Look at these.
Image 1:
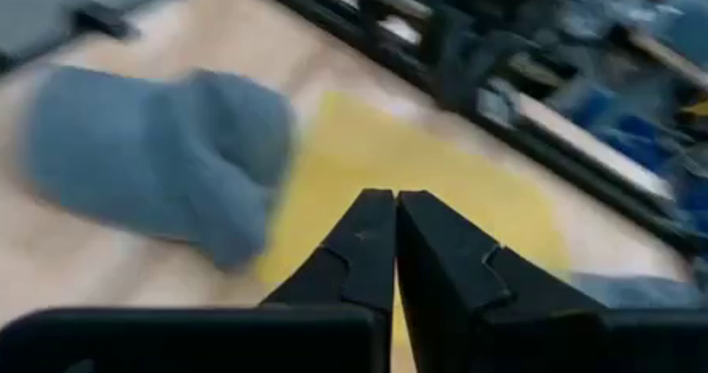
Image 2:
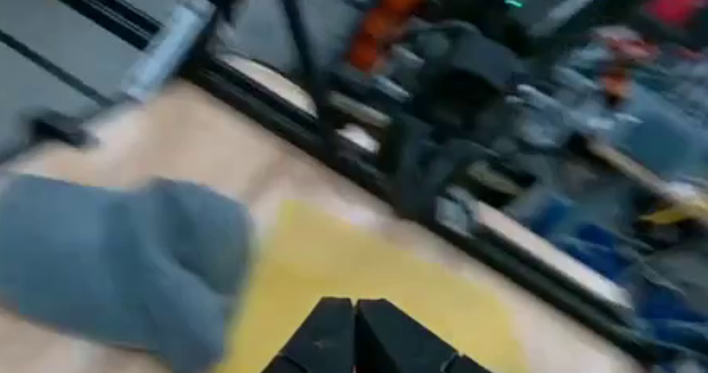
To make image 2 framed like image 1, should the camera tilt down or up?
down
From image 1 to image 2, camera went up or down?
up
